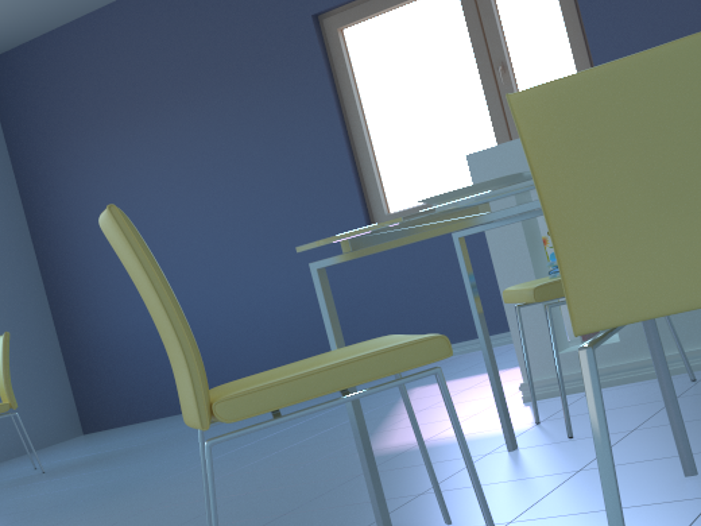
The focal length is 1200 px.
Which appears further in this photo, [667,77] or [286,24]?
[286,24]

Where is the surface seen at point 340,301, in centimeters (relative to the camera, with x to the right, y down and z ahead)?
(-5, 22, 668)

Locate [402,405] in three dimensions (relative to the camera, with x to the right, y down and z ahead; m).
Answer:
(0.20, 0.55, 4.59)

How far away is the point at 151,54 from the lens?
282 inches

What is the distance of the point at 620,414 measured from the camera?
3013mm

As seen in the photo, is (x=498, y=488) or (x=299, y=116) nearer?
(x=498, y=488)

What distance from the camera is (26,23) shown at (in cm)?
728

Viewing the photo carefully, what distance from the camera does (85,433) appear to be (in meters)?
7.84

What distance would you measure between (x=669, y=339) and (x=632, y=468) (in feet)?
3.98

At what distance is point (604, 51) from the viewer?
18.8 ft

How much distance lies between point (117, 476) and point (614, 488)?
3.30m

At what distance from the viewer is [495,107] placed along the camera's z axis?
6103 mm

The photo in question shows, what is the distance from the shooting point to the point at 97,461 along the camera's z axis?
221 inches

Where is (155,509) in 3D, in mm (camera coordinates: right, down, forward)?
(-573, 727, 3537)

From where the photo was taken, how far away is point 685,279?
1.66 meters

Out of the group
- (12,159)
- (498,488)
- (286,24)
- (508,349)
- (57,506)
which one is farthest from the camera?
(12,159)

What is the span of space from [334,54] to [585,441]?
415 cm

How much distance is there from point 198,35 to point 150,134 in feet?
2.25

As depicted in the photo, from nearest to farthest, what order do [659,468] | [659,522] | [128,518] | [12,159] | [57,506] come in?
1. [659,522]
2. [659,468]
3. [128,518]
4. [57,506]
5. [12,159]

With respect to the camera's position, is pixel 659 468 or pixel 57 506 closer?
pixel 659 468

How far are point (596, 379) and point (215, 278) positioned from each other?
5504mm

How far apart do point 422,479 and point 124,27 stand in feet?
16.6

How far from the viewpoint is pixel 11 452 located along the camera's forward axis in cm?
735
